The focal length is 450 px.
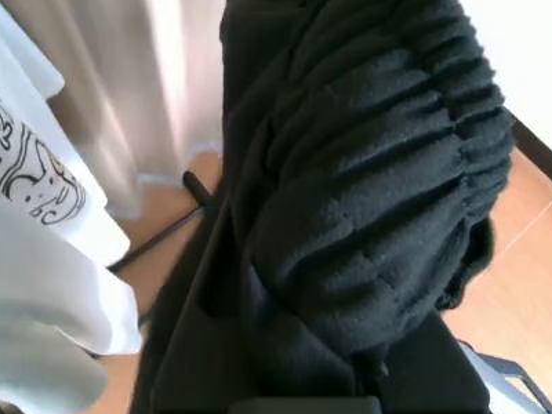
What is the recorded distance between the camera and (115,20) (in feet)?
2.408

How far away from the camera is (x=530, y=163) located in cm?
157.9

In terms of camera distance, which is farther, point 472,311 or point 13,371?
point 472,311

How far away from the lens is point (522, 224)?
1.480m

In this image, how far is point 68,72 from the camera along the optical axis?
0.721 metres

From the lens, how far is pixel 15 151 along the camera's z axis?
1.508ft

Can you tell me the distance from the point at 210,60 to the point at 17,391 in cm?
83.1

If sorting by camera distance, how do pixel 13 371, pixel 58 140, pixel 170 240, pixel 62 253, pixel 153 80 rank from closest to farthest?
pixel 13 371, pixel 62 253, pixel 58 140, pixel 153 80, pixel 170 240

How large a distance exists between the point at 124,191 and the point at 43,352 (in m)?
0.783

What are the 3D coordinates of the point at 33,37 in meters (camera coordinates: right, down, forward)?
(-0.341, -0.238, 0.620)

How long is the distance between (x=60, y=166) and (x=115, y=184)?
0.498m

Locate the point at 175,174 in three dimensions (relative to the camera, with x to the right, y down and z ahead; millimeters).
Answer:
(-292, -95, 1312)

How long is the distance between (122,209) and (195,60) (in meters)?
0.460

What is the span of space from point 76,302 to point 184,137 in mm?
738

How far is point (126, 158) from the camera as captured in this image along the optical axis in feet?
3.643

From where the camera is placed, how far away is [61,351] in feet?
1.394

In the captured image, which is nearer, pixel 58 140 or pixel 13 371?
pixel 13 371

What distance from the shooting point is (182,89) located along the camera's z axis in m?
1.044

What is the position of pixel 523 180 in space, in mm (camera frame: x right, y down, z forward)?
(831, -91, 1550)

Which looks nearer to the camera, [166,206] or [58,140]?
[58,140]

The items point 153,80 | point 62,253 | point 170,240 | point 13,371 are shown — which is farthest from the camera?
point 170,240

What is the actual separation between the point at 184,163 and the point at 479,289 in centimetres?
94.6

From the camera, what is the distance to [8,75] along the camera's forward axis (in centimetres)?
56.0
